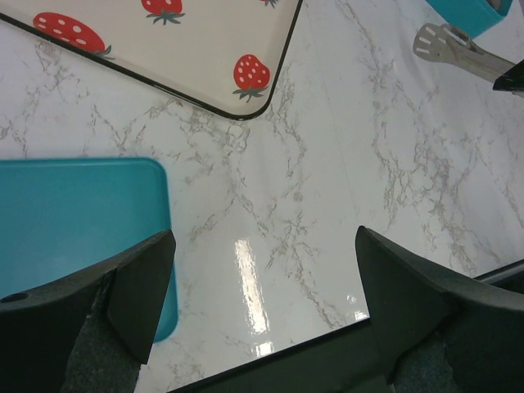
<question>Should the jaws be shifted right to match up with the tray located at (211, 52)?</question>
<answer>No.</answer>
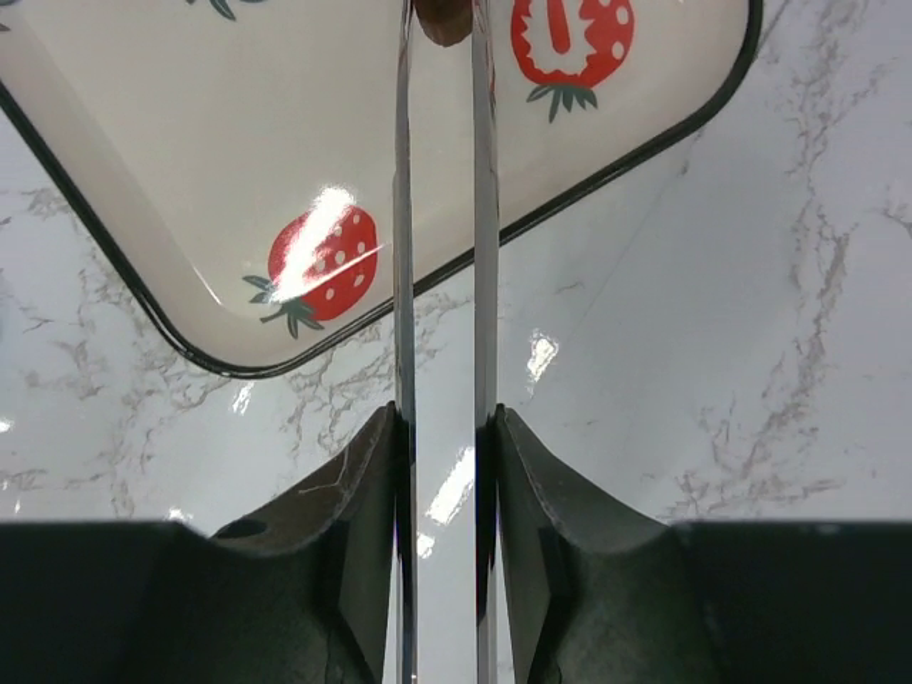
<question>Should the jaws be shifted right to match up with the tray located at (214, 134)?</question>
<answer>No.</answer>
